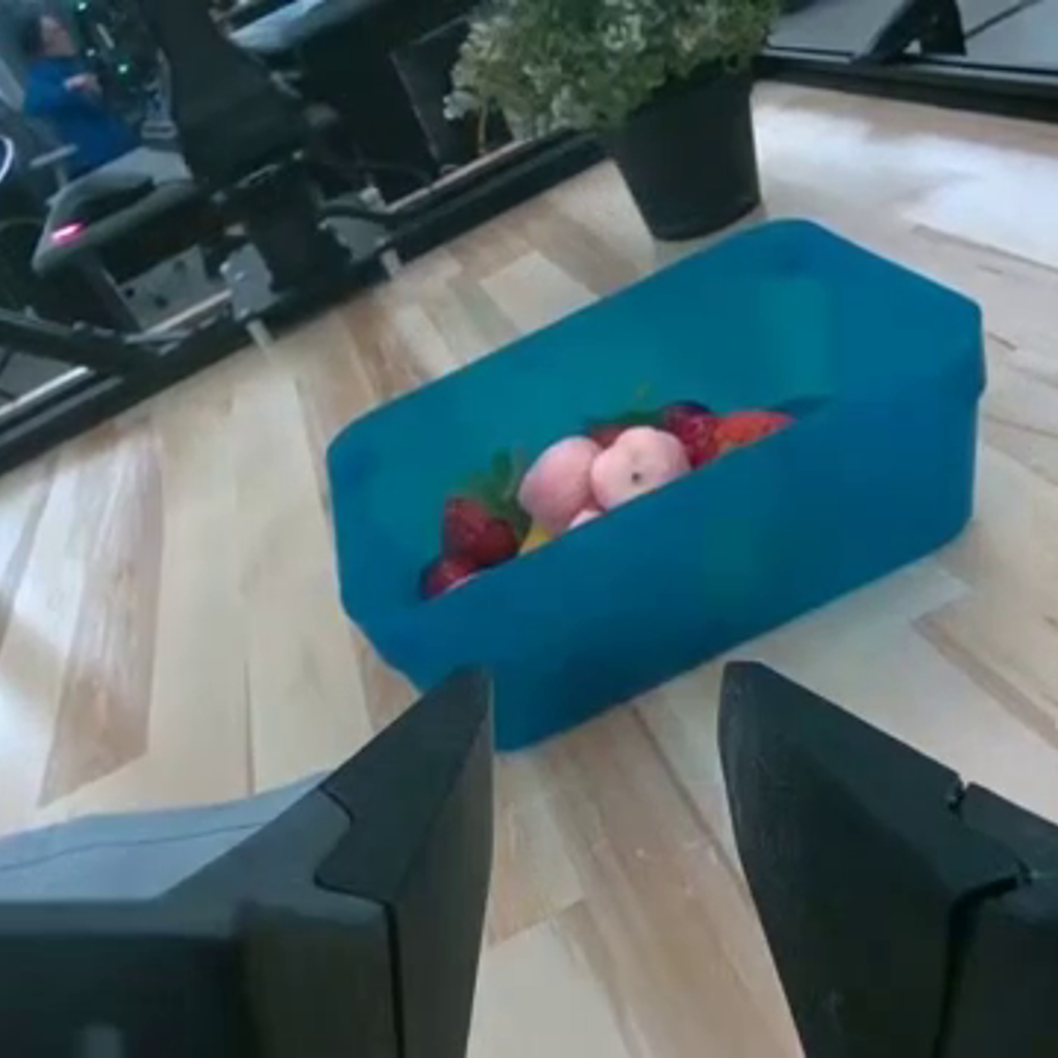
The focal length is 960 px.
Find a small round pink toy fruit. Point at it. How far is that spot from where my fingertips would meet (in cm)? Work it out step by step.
Where the fingertips would meet: at (609, 698), depth ≈ 10.9 cm
Small round pink toy fruit: at (556, 486), depth ≈ 31.3 cm
Forward = object depth - fingertip depth = 31.3 - 10.9 = 20.4 cm
Right of the fingertips ≈ 0.3 cm
Down from the fingertips ≈ -3.5 cm
Straight-line distance = √(forward² + right² + down²) = √(20.4² + 0.3² + (-3.5)²) = 20.7 cm
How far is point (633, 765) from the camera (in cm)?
26.5
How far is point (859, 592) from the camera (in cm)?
28.2
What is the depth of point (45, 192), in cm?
158.7
